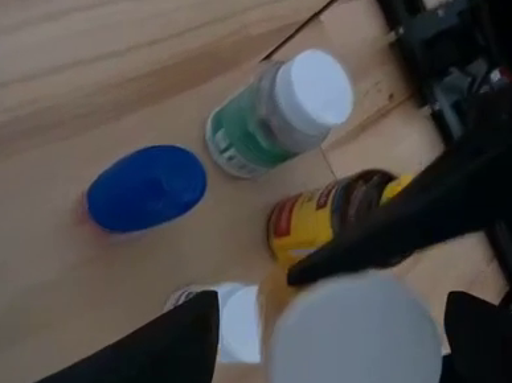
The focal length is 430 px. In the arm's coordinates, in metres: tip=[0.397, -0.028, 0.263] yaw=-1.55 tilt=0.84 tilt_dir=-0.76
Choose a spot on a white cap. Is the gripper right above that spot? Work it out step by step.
White cap: at (355, 366)
Spot straight below the gripper: (337, 312)
Offset right in the image: about 0.001 m
Offset up in the image: about -0.013 m
Image right, in the arm's axes = (cos(yaw), sin(yaw)) = (cos(-1.55), sin(-1.55)) = (0.021, -1.000)
Image up, in the arm's axes = (-sin(yaw), cos(yaw)) = (1.000, 0.021)
Move = offset right * image right + offset up * image up = 0.001 * (0.021, -1.000) + (-0.013) * (1.000, 0.021) = (-0.013, -0.001) m
Target = tip + move = (0.397, -0.028) + (-0.013, -0.001) = (0.384, -0.029) m
Length of the move = sqrt((-0.013)^2 + (-0.001)^2) = 0.013 m
Lined up (within 0.02 m)? 0.013 < 0.02, so yes
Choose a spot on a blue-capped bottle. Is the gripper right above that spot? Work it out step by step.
Blue-capped bottle: at (146, 188)
Spot straight below the gripper: (337, 312)
Offset right in the image: about -0.011 m
Offset up in the image: about 0.065 m
Image right, in the arm's axes = (cos(yaw), sin(yaw)) = (cos(-1.55), sin(-1.55)) = (0.021, -1.000)
Image up, in the arm's axes = (-sin(yaw), cos(yaw)) = (1.000, 0.021)
Move = offset right * image right + offset up * image up = -0.011 * (0.021, -1.000) + 0.065 * (1.000, 0.021) = (0.065, 0.012) m
Target = tip + move = (0.397, -0.028) + (0.065, 0.012) = (0.462, -0.016) m
Length of the move = sqrt(0.065^2 + 0.012^2) = 0.066 m
Lined up (within 0.02 m)? 0.066 >= 0.02, so no
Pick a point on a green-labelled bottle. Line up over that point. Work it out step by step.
Green-labelled bottle: at (283, 107)
Spot straight below the gripper: (337, 312)
Offset right in the image: about 0.063 m (measured parallel to the ground, though from here the point appears left of the landing spot)
Offset up in the image: about 0.128 m
Image right, in the arm's axes = (cos(yaw), sin(yaw)) = (cos(-1.55), sin(-1.55)) = (0.021, -1.000)
Image up, in the arm's axes = (-sin(yaw), cos(yaw)) = (1.000, 0.021)
Move = offset right * image right + offset up * image up = 0.063 * (0.021, -1.000) + 0.128 * (1.000, 0.021) = (0.129, -0.060) m
Target = tip + move = (0.397, -0.028) + (0.129, -0.060) = (0.526, -0.088) m
Length of the move = sqrt(0.129^2 + (-0.060)^2) = 0.142 m
Already lined up (within 0.02 m)? 0.142 >= 0.02, so no
